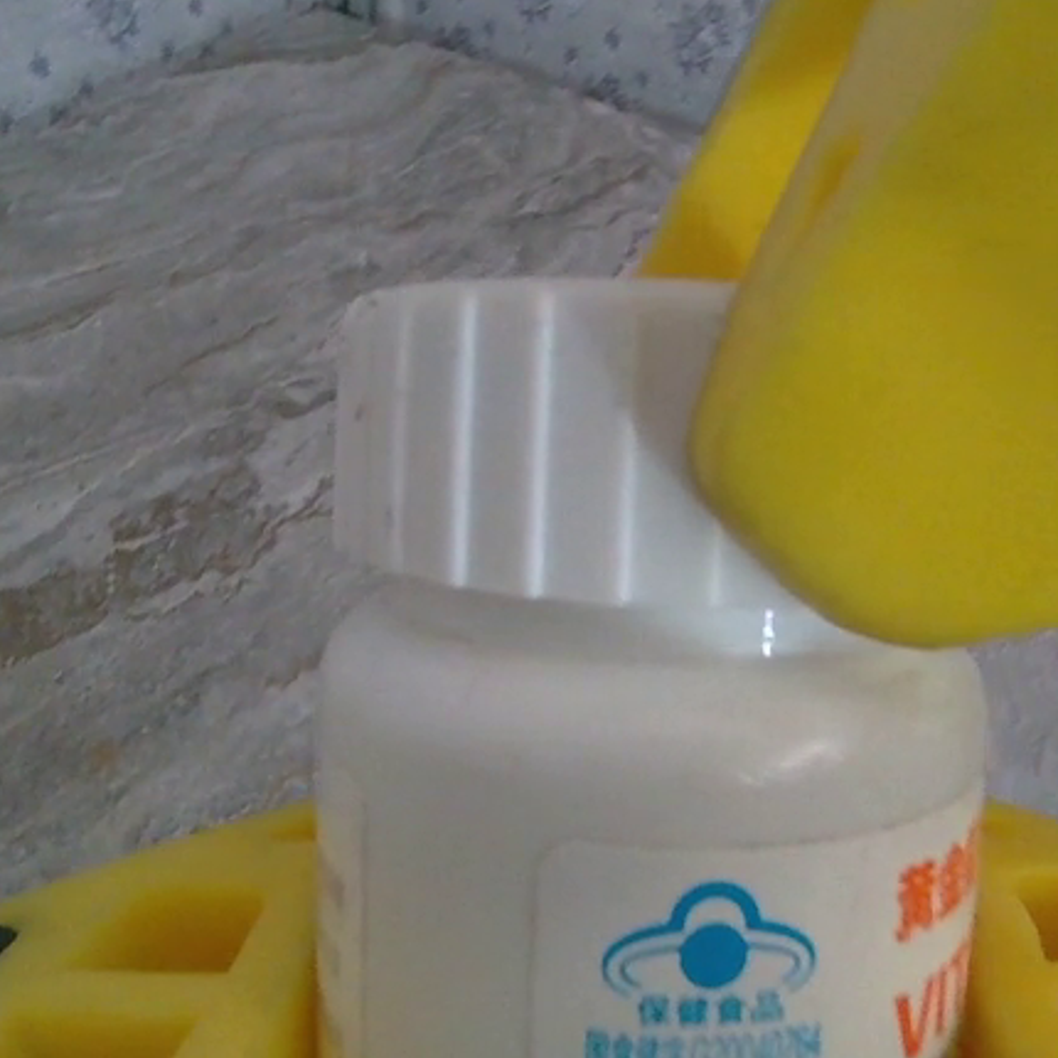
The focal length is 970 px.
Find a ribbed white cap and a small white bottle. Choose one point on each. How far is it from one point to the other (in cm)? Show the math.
Ribbed white cap: at (513, 434), depth ≈ 4.8 cm
Small white bottle: at (648, 815), depth ≈ 4.8 cm
Difference in the image plane ≈ 2.0 cm
Depth difference = 4.8 − 4.8 = 0.0 cm
Distance = √(difference in the image plane² + depth difference²) = √(2.0² + 0.0²) = 2.0 cm
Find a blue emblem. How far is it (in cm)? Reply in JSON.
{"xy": [714, 943], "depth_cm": 4.9}
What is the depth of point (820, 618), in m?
0.052
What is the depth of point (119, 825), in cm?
24.1
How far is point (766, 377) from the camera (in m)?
0.044
